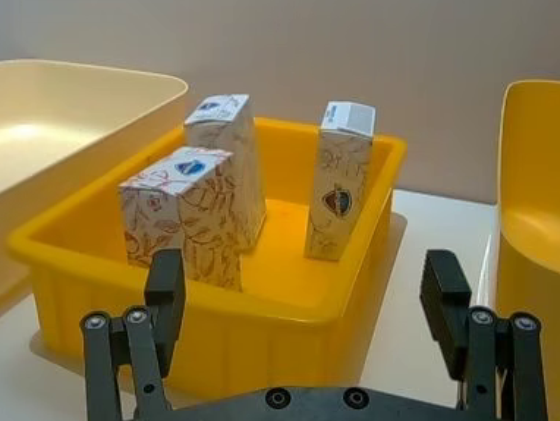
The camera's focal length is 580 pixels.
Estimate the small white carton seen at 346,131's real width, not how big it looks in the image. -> approximately 3.4 cm
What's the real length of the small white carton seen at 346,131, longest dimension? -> approximately 11.0 cm
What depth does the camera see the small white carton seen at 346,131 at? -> approximately 37.0 cm
